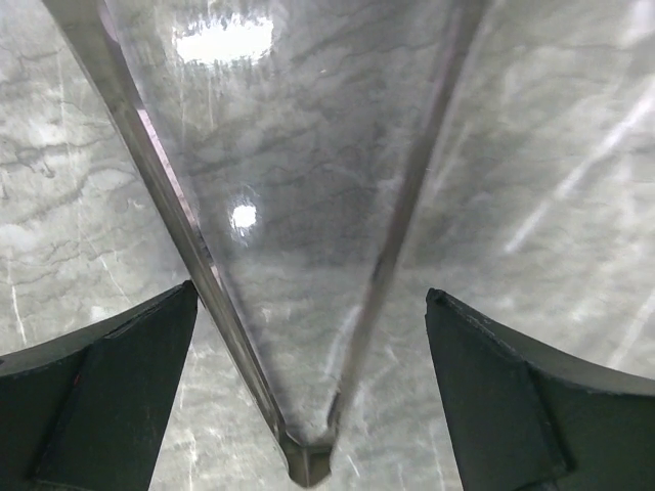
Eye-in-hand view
the hinge at (305, 462) lateral position vs fingertips ... left: 0.5 centimetres
the hinge at (305, 462) distance to camera ... 22.6 centimetres
